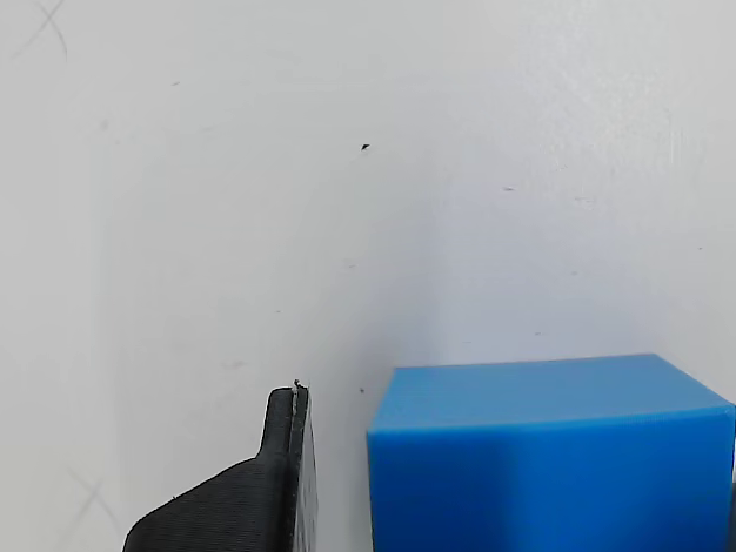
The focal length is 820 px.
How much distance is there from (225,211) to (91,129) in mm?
35

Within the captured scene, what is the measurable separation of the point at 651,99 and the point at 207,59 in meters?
0.088

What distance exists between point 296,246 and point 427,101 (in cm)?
3.7

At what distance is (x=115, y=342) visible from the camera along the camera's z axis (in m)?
0.158

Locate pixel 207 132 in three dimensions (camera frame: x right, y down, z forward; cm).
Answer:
(-3.1, -2.8, 15.4)

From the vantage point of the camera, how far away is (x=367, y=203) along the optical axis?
0.152 meters

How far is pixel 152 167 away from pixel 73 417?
5.6 centimetres

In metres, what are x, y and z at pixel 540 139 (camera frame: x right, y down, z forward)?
(0.032, -0.026, 0.148)

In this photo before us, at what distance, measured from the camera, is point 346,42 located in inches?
5.93

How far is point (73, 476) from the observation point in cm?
16.1

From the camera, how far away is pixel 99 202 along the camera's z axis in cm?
15.7

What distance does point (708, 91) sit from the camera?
0.474 ft

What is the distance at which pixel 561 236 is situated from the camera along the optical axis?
149 millimetres

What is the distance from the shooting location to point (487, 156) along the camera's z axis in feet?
0.490

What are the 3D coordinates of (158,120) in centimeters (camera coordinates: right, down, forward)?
(-4.2, -3.1, 15.5)

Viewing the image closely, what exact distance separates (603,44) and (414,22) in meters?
0.037

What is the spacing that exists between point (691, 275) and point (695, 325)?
1.0 centimetres

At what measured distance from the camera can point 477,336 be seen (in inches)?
5.96
